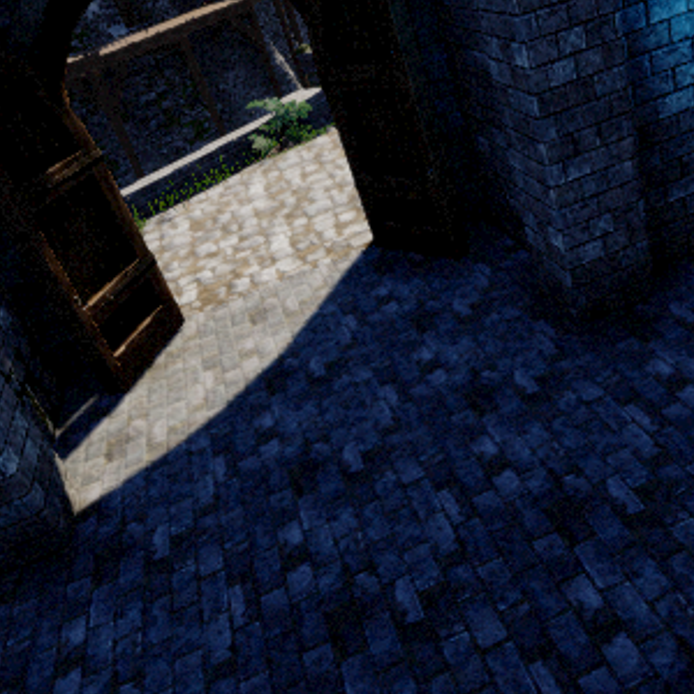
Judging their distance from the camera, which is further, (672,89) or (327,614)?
(672,89)

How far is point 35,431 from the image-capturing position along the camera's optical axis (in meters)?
6.37

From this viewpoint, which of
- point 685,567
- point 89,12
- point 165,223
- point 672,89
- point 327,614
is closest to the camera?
point 685,567

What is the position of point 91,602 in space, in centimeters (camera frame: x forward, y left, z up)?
(549, 169, -174)

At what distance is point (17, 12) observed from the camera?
7.12 meters

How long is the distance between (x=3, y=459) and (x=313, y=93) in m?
13.8

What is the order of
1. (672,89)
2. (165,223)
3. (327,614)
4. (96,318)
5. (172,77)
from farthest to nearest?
1. (172,77)
2. (165,223)
3. (96,318)
4. (672,89)
5. (327,614)

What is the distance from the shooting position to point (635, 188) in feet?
18.8

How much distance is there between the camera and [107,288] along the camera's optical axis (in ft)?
25.6

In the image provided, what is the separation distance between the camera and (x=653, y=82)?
5.66 m

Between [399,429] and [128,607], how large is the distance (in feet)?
7.32

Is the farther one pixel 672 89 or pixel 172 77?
pixel 172 77

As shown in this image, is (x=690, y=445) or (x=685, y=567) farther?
(x=690, y=445)

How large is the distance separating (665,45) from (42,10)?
550 cm

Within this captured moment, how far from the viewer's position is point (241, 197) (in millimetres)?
12431

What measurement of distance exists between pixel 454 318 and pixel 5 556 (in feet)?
13.4

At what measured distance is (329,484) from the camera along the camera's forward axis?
5.65 m

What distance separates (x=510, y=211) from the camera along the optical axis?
7727mm

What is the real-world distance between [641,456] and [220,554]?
2.99 m

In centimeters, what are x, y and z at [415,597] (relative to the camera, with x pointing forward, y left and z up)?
(450, -44, -151)

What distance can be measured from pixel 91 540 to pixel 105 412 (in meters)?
1.87

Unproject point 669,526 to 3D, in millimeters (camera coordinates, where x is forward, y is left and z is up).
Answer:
(4234, -1952, -1078)

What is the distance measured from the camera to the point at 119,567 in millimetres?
5696
